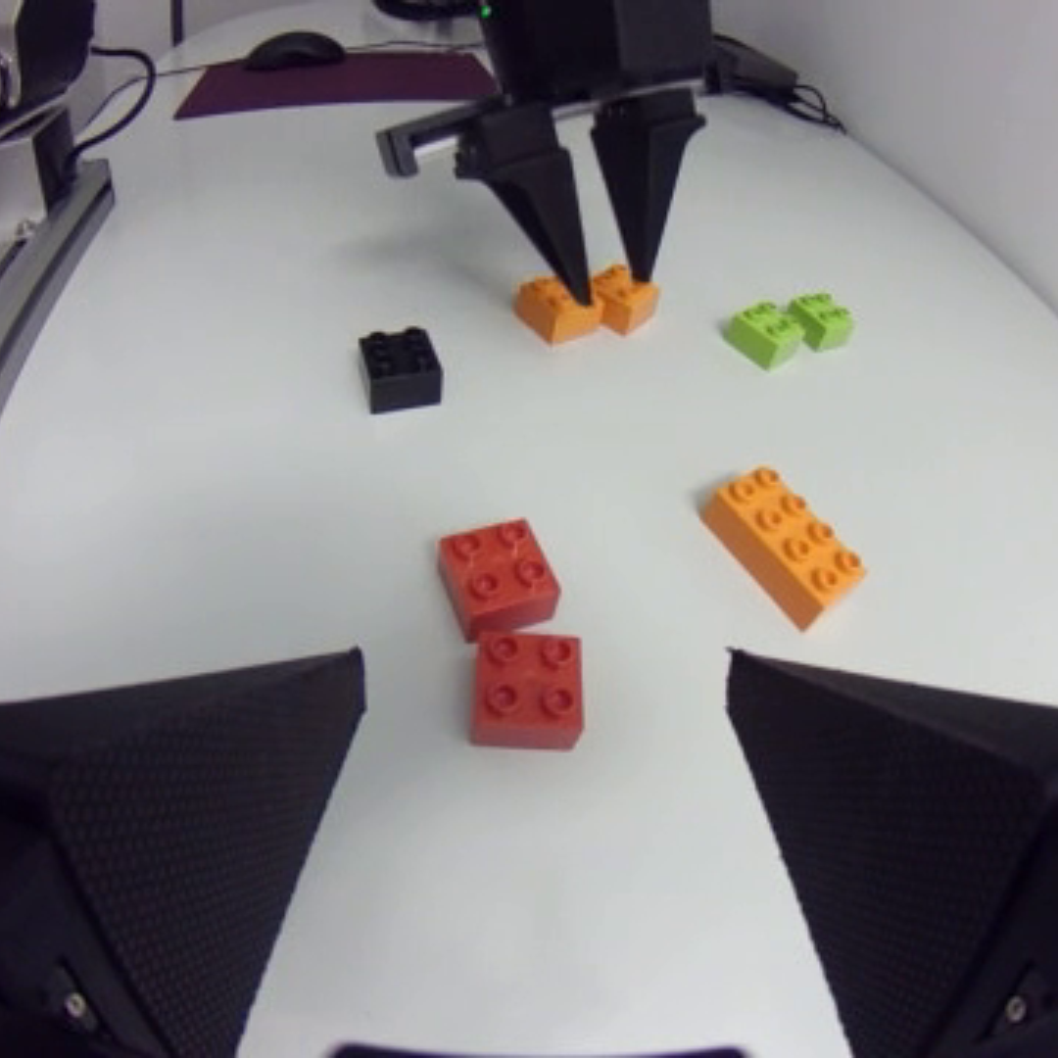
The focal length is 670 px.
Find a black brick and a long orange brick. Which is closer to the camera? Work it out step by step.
Black brick: at (401, 365), depth ≈ 27.2 cm
Long orange brick: at (786, 545), depth ≈ 24.3 cm
Depths: 24.3 < 27.2
Answer: long orange brick
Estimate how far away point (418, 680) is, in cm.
20.5
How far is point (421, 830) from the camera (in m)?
0.174
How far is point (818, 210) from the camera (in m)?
0.555
